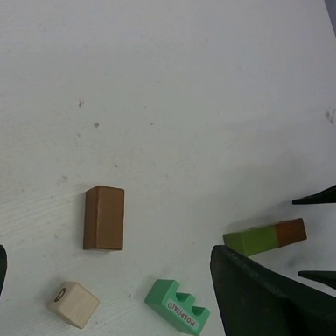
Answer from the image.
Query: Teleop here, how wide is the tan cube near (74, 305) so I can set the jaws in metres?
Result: 0.037 m wide.
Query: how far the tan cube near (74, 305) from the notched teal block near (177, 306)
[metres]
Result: Roughly 0.110 m in a straight line.
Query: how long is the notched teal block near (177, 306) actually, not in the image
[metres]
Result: It's about 0.067 m long.
